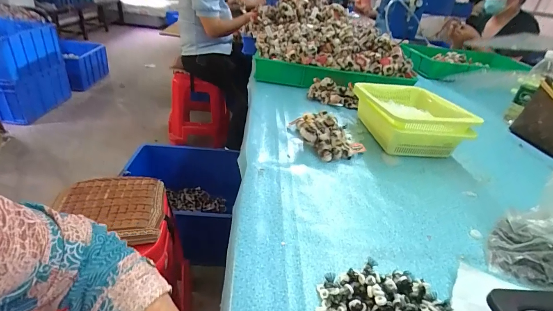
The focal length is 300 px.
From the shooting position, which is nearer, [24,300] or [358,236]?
[24,300]

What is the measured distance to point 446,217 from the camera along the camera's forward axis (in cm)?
51.6

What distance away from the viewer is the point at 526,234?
454 mm

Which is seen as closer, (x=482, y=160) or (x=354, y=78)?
(x=482, y=160)

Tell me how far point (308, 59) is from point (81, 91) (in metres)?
1.948

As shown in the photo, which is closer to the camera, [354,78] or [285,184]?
[285,184]

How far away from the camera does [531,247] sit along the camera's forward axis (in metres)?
0.422

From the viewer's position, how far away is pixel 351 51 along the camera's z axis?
3.104ft

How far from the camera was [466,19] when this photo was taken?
1.529 metres

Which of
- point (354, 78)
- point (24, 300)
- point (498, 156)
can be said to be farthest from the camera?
point (354, 78)

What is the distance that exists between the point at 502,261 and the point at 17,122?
7.468 ft

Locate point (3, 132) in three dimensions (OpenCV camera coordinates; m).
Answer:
(-1.559, -0.133, 1.713)

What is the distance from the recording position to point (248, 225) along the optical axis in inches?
17.76

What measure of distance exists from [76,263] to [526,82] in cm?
108.7

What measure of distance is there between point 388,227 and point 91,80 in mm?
2366

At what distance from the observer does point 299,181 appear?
0.556m

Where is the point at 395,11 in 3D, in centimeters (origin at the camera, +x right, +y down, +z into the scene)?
(55.6, -67.2, 139.7)

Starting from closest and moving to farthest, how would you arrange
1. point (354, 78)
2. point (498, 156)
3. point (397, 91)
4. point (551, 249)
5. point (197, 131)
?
point (551, 249), point (498, 156), point (397, 91), point (354, 78), point (197, 131)

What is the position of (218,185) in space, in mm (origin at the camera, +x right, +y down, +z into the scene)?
(-301, 153, 1544)

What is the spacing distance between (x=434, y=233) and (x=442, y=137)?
0.237m

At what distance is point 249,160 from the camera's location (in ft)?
2.022

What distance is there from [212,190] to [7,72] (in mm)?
1330

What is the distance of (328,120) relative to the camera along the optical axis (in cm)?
66.5
